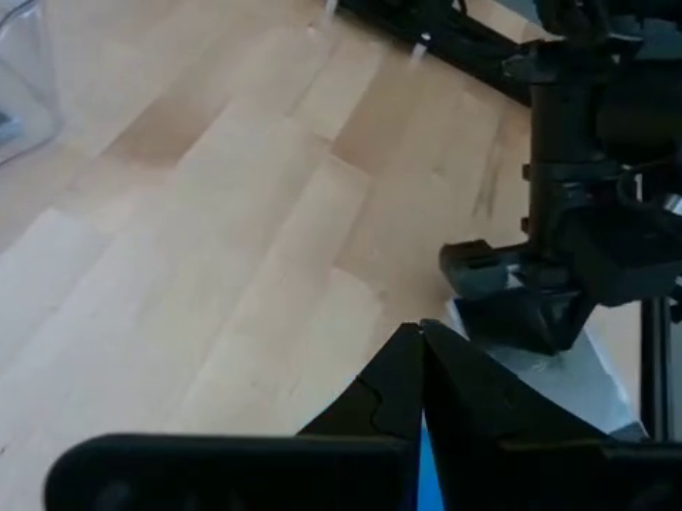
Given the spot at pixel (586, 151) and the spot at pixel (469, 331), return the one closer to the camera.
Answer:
The spot at pixel (586, 151).
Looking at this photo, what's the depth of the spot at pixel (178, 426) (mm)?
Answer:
280 mm.
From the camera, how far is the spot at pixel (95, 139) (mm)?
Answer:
356 mm.
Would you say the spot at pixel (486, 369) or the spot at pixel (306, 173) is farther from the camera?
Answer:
The spot at pixel (306, 173).
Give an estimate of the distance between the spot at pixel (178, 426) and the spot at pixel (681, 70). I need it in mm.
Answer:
337 mm.
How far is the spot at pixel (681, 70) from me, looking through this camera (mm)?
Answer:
220 mm.
